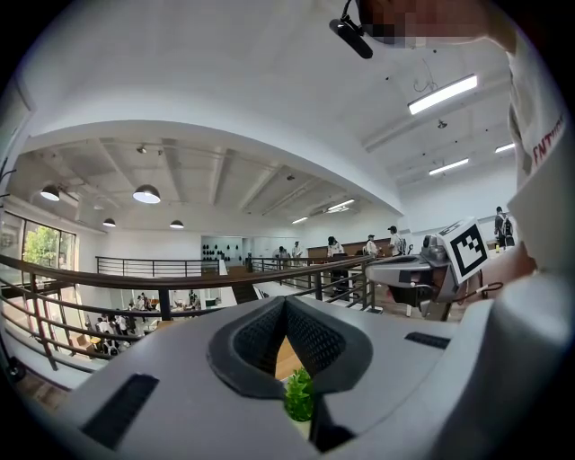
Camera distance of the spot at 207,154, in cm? That's 309 cm.
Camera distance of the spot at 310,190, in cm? That's 504 cm.
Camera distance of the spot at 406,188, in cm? That's 394 cm.
